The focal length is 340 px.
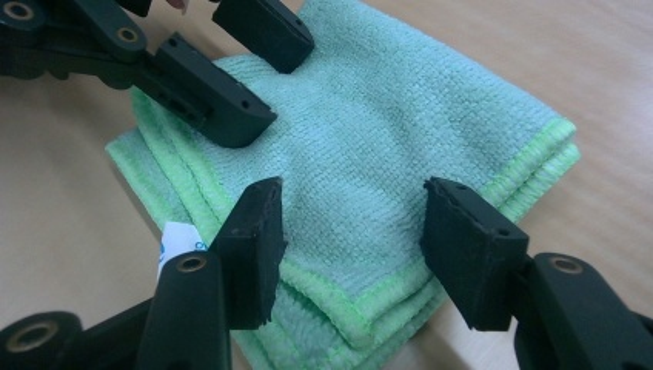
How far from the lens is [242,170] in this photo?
0.112 metres

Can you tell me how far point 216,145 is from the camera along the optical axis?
0.409 feet

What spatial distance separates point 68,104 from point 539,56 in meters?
0.228

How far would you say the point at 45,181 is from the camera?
13.5cm

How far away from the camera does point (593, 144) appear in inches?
5.18

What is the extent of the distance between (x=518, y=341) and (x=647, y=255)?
0.259 ft

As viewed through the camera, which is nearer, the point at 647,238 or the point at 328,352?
the point at 328,352

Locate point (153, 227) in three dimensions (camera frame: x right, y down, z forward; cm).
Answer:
(-6.3, 1.6, 12.2)

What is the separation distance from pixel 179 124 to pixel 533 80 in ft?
0.510

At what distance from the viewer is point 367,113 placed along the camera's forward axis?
12.0cm

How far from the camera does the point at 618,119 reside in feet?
0.451

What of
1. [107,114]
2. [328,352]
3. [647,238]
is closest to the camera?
[328,352]

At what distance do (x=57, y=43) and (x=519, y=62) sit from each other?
7.07 inches

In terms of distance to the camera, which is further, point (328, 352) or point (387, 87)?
point (387, 87)

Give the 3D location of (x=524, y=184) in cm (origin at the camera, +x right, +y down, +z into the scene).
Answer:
(5.5, 0.0, 9.3)

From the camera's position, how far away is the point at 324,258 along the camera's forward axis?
0.089 meters

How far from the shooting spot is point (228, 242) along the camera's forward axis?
0.066 metres

